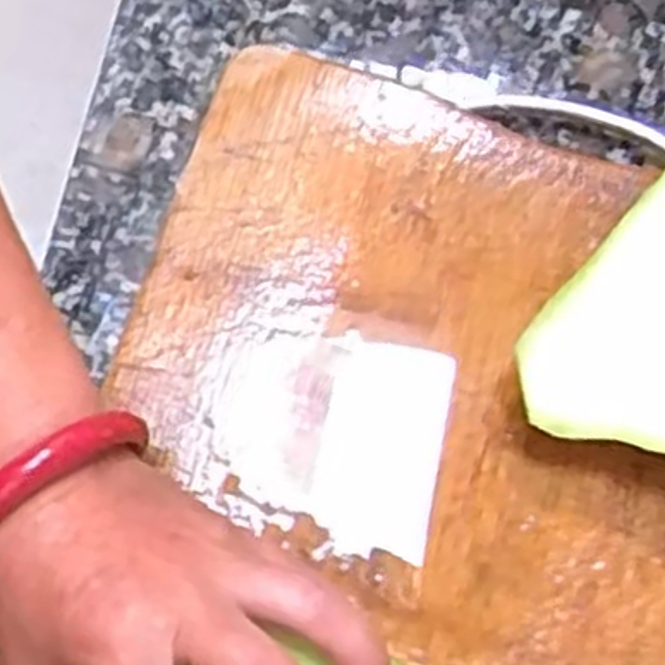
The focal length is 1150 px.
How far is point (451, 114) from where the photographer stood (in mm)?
463

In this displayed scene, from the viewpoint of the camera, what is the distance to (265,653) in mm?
330

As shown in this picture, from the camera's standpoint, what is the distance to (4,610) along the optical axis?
36.0 cm

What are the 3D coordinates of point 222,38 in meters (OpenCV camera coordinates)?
(-0.048, -0.129, 0.495)

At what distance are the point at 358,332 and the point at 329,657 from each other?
0.437 feet

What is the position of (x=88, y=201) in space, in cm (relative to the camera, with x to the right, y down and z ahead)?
(-10.2, -5.5, 47.7)

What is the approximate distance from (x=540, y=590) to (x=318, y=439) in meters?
0.10

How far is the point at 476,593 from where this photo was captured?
1.373ft

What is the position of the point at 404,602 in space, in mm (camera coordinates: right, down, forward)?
(26, 95, 417)

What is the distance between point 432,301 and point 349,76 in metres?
0.10

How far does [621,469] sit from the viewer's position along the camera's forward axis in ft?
1.40

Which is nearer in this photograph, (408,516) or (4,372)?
(4,372)

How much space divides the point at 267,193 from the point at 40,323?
0.12 meters

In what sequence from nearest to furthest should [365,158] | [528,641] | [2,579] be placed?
1. [2,579]
2. [528,641]
3. [365,158]

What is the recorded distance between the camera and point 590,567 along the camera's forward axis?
0.42 m

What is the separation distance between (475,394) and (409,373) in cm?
2.6

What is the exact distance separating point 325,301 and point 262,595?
0.13m

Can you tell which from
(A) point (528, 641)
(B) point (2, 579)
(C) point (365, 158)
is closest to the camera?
(B) point (2, 579)

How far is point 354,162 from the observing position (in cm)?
45.9

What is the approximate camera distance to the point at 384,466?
43.3 centimetres

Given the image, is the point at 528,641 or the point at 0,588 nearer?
the point at 0,588

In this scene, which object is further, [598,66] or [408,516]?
[598,66]

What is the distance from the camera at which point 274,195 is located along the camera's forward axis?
457 mm
